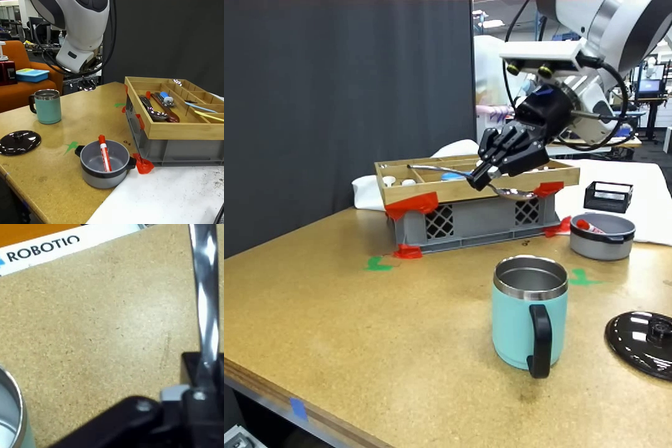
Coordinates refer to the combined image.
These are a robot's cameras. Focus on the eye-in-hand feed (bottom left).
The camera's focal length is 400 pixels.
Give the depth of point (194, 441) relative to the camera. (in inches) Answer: Approx. 3.8in
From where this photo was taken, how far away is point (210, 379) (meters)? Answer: Approx. 0.144m
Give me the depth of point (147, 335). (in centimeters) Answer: Approx. 40.6cm
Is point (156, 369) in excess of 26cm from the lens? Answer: Yes
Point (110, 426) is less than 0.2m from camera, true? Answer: Yes
